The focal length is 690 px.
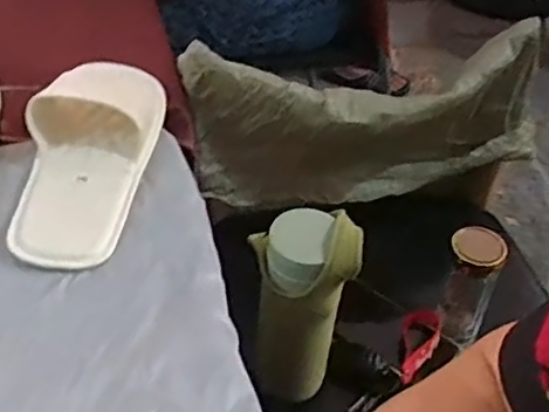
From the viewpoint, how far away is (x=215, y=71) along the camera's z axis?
28.66 inches

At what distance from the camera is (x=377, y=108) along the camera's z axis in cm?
75.4

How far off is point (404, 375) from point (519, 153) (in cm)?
33.2

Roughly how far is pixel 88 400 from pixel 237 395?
0.10 metres

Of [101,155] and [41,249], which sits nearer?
[41,249]

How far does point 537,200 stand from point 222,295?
4.136 feet

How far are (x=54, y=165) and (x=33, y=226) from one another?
0.08m

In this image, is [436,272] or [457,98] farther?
[436,272]

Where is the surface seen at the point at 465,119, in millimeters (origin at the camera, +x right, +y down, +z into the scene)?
(235, -106, 846)

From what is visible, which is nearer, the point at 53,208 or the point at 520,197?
the point at 53,208

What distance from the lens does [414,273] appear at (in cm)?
96.2

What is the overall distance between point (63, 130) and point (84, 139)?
0.067 ft

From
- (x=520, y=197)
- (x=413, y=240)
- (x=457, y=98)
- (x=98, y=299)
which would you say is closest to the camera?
(x=98, y=299)

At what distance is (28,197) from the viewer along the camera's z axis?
594 mm

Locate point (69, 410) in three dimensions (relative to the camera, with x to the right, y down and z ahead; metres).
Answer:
(-0.137, 0.136, 0.472)

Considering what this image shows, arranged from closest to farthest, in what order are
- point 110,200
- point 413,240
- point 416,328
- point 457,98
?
point 110,200 → point 457,98 → point 416,328 → point 413,240

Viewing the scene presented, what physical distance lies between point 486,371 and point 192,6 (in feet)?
2.88

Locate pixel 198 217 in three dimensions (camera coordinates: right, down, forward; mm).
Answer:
(-67, 10, 612)

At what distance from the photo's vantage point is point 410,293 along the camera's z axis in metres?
0.97

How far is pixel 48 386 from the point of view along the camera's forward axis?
48.4 cm

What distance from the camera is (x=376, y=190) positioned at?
88.7 cm

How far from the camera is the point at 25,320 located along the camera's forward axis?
20.46 inches

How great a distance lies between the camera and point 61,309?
53.1cm
